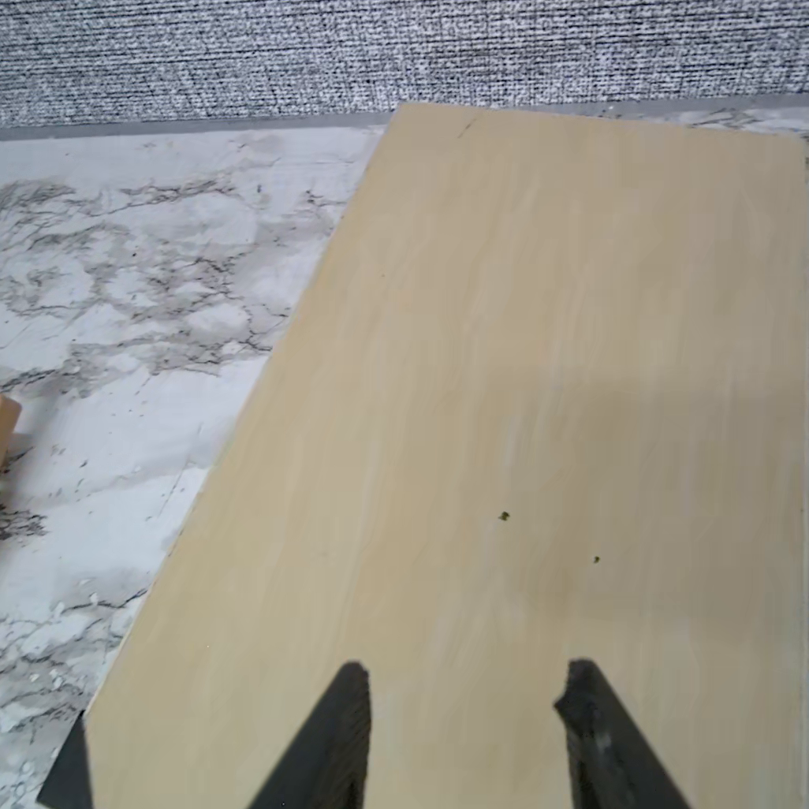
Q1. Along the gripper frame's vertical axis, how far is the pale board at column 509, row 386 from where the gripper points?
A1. 4.3 cm down

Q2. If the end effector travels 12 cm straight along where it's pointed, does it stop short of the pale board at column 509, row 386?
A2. yes

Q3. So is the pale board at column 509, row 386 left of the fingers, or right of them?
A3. right

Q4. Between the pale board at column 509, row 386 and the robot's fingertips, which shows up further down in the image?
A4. the robot's fingertips

